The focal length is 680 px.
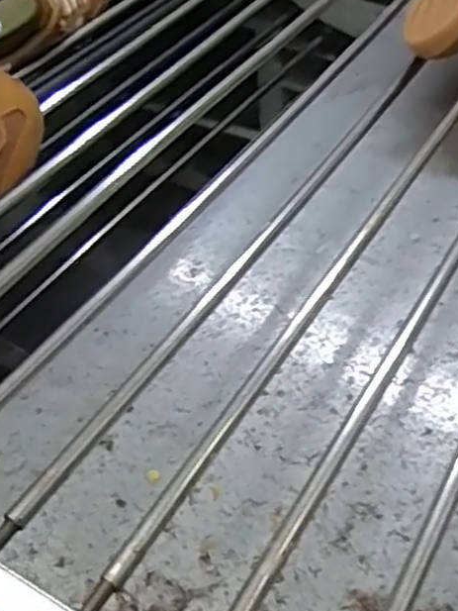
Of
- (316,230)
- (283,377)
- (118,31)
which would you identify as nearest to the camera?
(283,377)

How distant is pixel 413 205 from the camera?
586 millimetres

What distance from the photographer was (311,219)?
586 millimetres

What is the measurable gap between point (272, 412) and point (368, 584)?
0.431 ft

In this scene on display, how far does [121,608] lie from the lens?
1.228ft

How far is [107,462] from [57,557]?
2.55 inches

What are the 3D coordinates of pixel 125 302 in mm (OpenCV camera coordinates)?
(-78, -1, 533)

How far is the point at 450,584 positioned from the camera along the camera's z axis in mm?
370

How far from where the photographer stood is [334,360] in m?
0.489

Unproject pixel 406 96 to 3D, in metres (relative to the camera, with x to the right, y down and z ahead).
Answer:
(0.166, -0.194, 0.641)

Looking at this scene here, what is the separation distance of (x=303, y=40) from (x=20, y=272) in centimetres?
70.7

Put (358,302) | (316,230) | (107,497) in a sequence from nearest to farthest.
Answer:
(107,497) < (358,302) < (316,230)

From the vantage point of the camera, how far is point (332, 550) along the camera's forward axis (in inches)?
15.36

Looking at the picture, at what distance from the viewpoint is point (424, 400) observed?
1.504ft

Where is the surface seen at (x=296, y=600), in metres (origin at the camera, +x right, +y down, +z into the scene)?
(0.038, 0.166, 0.372)

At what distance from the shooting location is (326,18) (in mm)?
1029

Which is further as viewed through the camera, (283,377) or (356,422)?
(283,377)

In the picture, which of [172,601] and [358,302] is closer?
[172,601]

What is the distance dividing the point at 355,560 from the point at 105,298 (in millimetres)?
234

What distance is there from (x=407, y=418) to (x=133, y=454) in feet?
0.603

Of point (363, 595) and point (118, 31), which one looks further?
point (118, 31)

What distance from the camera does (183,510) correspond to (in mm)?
414

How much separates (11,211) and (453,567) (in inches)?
16.17
